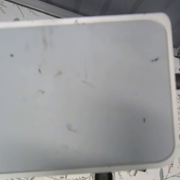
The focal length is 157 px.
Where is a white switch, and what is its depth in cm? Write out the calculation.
Pixel: (64, 93)
Edge pixels: (60, 19), (70, 173)
Span in the image = √((70 - 60)² + (173 - 19)²) = 154 px
True span ≈ 7.4 cm
Distance from the camera = focal length · true span / span in the image = 157 · 7.4 / 154 = 7.5 cm
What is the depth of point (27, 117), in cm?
8.0
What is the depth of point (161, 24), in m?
0.081
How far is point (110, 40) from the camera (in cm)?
8.1
